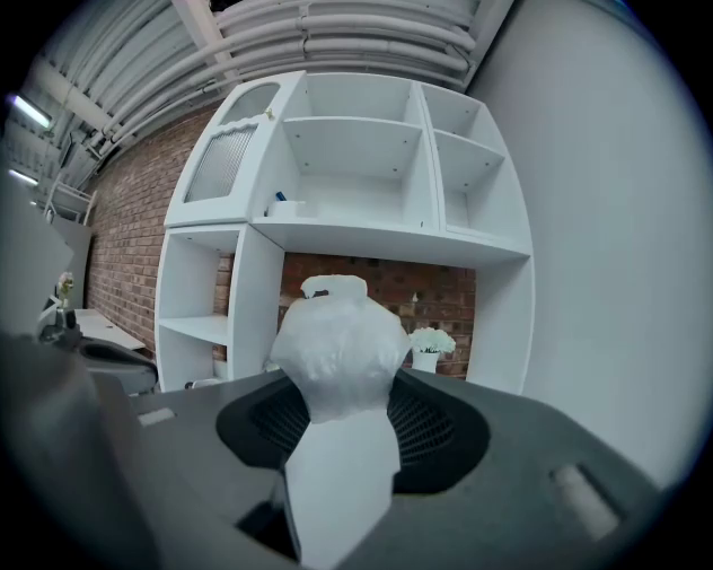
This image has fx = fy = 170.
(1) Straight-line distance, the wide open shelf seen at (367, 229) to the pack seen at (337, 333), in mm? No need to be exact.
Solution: That's roughly 283 millimeters.
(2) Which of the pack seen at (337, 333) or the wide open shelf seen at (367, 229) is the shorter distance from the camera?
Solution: The pack, by the look of it.
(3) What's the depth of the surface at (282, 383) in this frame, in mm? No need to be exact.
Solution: Maybe 66 millimeters.
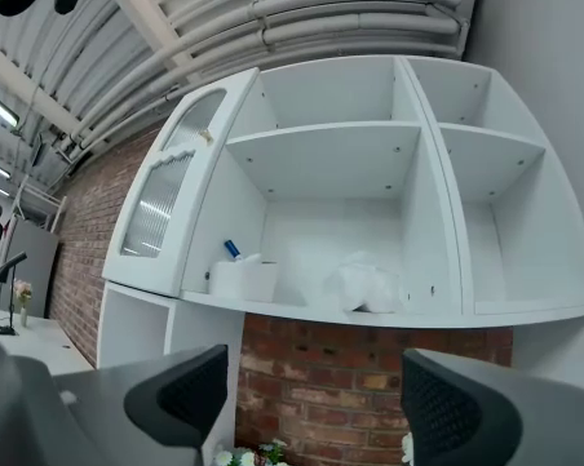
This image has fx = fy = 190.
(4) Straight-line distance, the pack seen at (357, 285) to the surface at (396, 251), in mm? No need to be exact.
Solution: That's roughly 298 millimeters.
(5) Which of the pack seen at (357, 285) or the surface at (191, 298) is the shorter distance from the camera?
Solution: The pack seen at (357, 285), by the look of it.
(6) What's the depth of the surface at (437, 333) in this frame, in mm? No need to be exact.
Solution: Maybe 383 millimeters.
